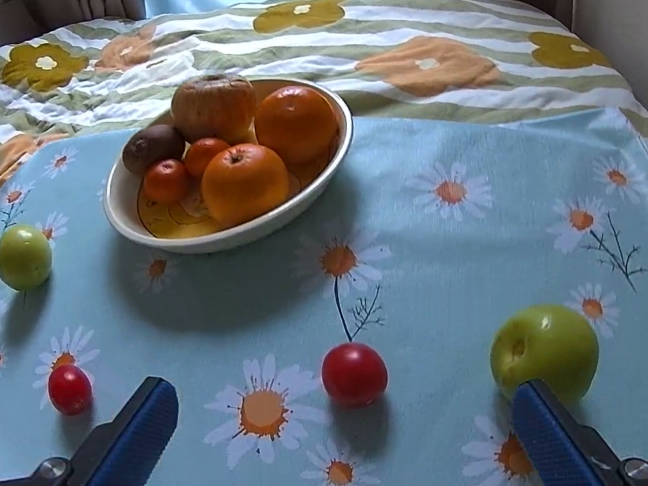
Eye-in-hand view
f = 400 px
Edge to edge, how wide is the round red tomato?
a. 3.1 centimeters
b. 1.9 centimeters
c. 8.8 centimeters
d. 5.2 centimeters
a
